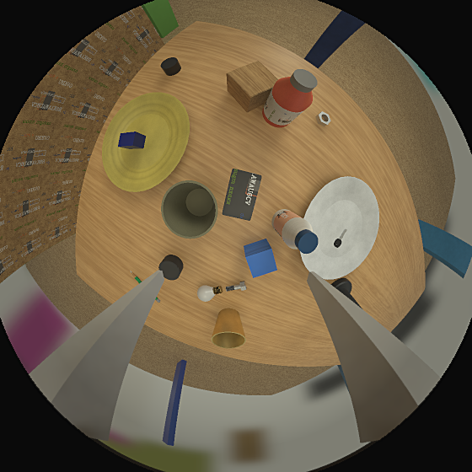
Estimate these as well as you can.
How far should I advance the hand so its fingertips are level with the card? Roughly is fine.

Approx. 19 cm.

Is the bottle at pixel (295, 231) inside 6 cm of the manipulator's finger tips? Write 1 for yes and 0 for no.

0

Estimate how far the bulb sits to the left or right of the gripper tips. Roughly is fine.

6 cm to the left.

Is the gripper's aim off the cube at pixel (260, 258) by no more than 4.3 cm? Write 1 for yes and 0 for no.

0

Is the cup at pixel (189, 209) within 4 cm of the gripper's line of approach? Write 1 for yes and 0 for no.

0

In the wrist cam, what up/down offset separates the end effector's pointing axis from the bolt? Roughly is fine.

15 cm down.

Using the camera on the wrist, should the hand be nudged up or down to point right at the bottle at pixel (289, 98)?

Up.

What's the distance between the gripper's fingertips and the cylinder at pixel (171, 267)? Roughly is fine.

Approx. 22 cm.

